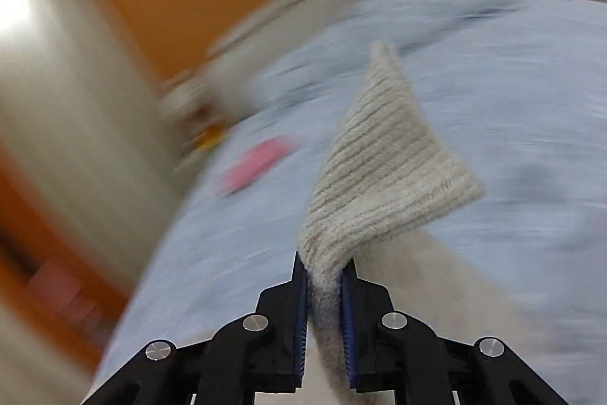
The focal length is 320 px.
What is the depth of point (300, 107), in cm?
114.6
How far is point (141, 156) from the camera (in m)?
1.731
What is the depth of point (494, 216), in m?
0.354
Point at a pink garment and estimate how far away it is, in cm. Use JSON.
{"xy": [265, 154], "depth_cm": 93.4}
